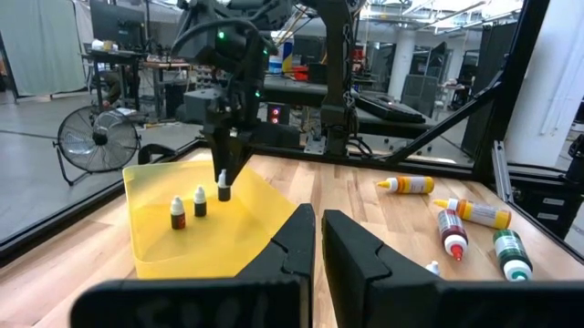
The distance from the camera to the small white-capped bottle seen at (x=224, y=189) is 44 centimetres.
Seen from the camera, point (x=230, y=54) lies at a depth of 35 centimetres.
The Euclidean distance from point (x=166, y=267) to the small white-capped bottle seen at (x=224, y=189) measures 16 centimetres.
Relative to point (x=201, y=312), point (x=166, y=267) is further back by 26 centimetres.
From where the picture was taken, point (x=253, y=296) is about 4 centimetres away.
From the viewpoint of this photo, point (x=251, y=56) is 37 centimetres away.
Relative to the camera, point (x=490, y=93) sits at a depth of 68 centimetres.
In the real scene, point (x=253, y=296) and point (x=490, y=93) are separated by 82 centimetres, point to point.
